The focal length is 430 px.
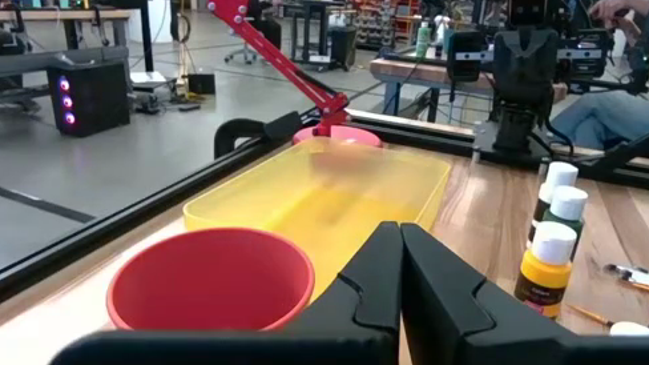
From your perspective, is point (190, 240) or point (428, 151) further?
point (428, 151)

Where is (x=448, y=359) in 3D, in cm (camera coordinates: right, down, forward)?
(1.9, 2.7, 6.4)

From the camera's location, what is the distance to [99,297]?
0.362m

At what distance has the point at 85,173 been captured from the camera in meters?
2.612

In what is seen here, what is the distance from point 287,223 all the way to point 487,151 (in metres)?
0.384

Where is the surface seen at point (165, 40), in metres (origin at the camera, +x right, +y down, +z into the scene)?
(-1.858, -1.669, 5.202)

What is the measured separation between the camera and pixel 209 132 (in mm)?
3400

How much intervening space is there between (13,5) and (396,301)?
3.067 m

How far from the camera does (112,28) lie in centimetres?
363.2

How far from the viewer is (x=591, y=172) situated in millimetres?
647

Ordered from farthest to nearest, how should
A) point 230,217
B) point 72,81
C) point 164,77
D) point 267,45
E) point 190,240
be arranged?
1. point 164,77
2. point 72,81
3. point 267,45
4. point 230,217
5. point 190,240

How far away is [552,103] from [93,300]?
647mm

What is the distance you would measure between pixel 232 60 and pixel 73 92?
94.46 inches

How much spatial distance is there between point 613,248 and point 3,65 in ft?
11.292

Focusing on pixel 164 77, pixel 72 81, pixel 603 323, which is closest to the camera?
pixel 603 323

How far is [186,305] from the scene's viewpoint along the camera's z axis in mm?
234

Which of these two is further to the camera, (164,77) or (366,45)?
(366,45)

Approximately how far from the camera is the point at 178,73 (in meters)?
4.365

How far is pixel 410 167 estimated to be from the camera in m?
0.523

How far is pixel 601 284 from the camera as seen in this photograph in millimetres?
388

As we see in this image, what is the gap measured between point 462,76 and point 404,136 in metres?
0.212

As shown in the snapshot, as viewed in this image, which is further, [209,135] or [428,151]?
[209,135]

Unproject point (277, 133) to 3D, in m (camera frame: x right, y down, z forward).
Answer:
(-0.074, -0.078, 0.697)
